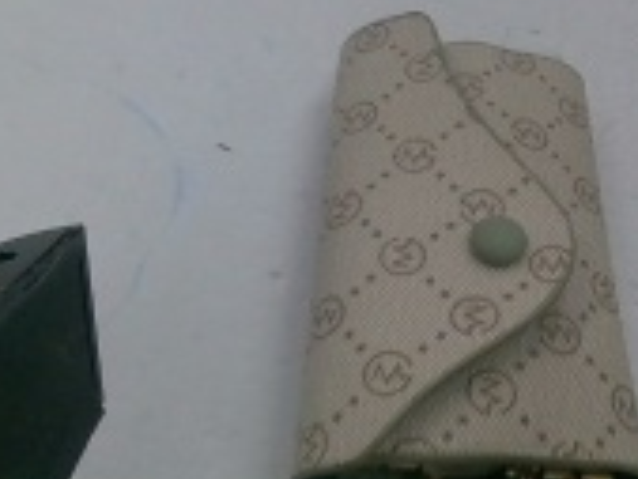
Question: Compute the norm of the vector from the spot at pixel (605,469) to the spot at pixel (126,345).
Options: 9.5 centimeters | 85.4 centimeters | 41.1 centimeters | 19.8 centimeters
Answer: 9.5 centimeters

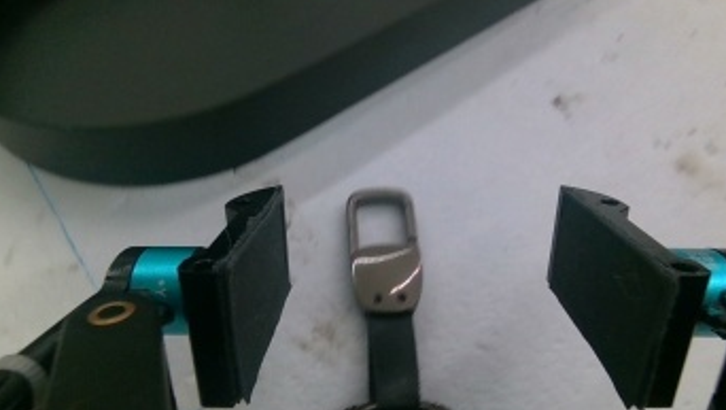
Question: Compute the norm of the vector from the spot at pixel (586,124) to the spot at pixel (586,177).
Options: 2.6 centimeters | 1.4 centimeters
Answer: 2.6 centimeters

